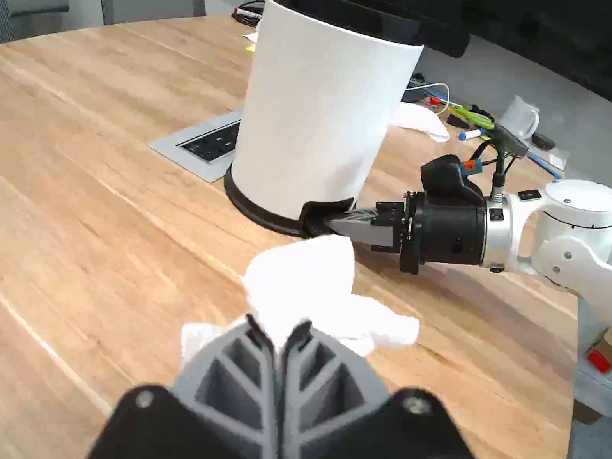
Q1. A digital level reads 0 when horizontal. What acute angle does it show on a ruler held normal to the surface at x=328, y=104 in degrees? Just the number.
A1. 2

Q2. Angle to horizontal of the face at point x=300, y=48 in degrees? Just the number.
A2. 89

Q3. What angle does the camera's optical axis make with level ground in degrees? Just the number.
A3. 38

